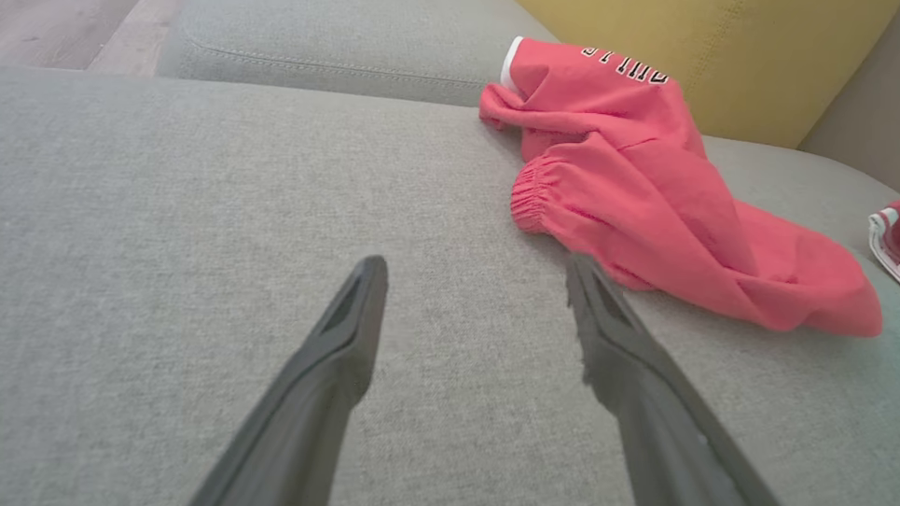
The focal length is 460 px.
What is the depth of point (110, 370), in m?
0.144
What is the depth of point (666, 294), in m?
0.237
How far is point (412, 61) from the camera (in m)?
0.520
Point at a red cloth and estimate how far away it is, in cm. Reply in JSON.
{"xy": [620, 189], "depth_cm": 22.1}
